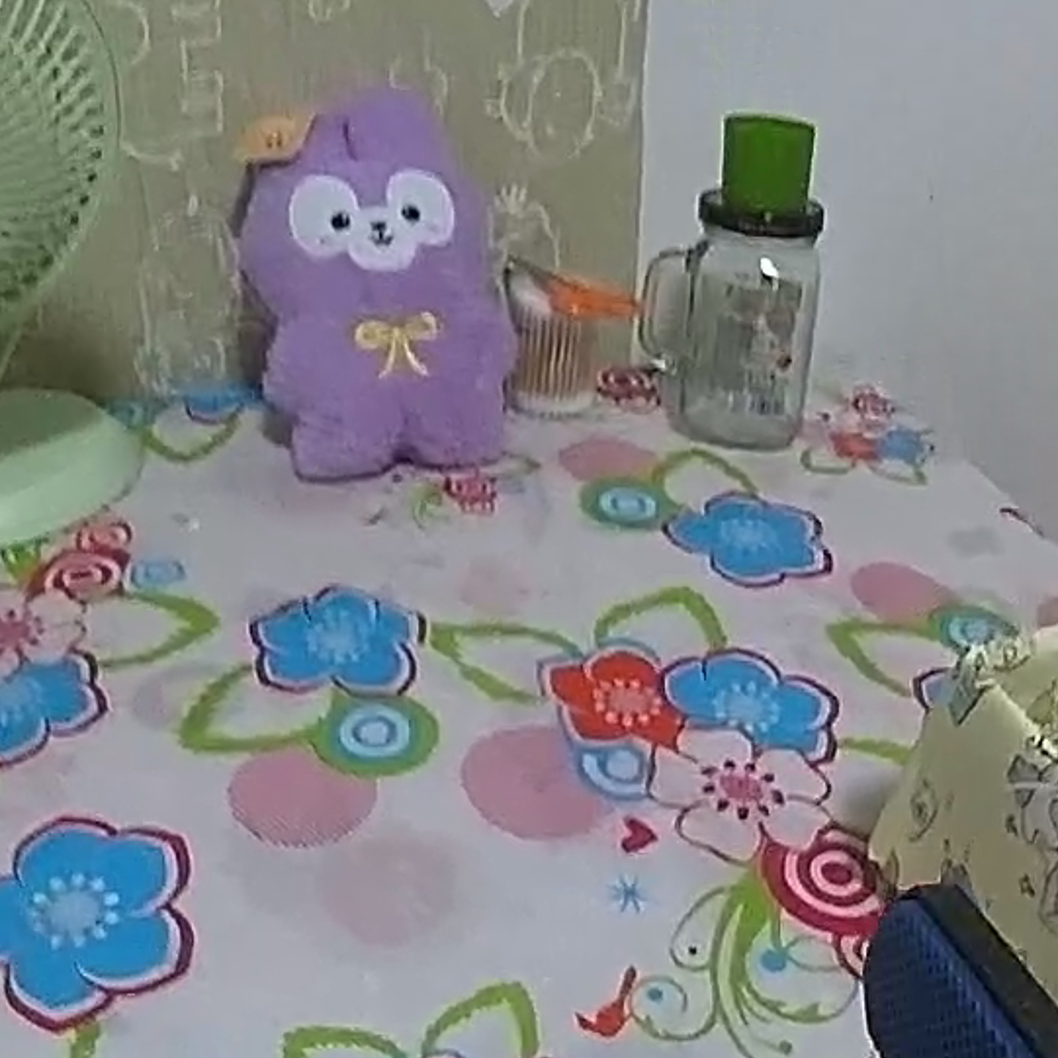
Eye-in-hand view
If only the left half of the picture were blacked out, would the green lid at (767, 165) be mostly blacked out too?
no
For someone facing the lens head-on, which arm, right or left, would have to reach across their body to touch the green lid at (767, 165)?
right
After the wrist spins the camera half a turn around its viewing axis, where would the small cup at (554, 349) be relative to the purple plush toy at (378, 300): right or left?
left
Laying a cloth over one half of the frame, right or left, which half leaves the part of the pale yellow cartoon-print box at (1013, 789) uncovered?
left
